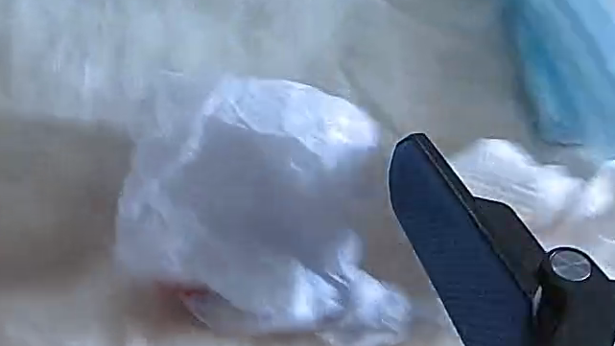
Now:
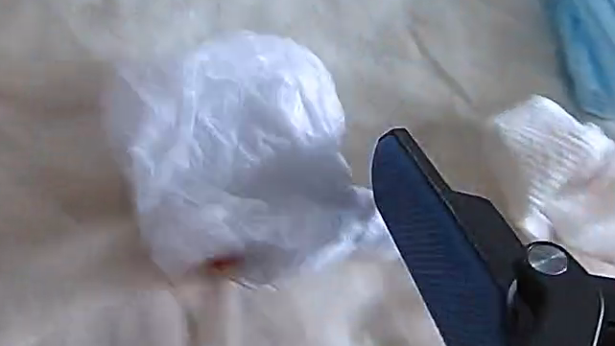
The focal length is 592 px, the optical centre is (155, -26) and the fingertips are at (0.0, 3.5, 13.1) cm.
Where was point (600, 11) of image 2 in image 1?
[562, 31]
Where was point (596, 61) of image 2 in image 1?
[559, 86]
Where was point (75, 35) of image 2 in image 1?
out of view
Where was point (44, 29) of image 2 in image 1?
out of view
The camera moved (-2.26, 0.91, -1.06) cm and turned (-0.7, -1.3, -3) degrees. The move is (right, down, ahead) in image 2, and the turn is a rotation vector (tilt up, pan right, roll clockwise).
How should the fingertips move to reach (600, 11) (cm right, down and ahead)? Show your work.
In image 1: (562, 31)
Lens distortion: too large to triangulate
Estimated depth ≈ 15.5 cm
Right of the camera ≈ 14.7 cm
Down from the camera ≈ 1.2 cm
From the fingertips = (right, down, depth) - fingertips = (14.7, 1.2, 15.5) - (0.0, 3.5, 13.1) = (14.7, -2.3, 2.4) cm
Between the fingers? no
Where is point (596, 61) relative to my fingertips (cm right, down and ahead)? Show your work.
In image 1: (559, 86)
Lens distortion: too large to triangulate
Estimated depth ≈ 15.1 cm
Right of the camera ≈ 14.3 cm
Down from the camera ≈ 2.8 cm
From the fingertips = (right, down, depth) - fingertips = (14.3, 2.8, 15.1) - (0.0, 3.5, 13.1) = (14.3, -0.7, 2.0) cm
Between the fingers? no
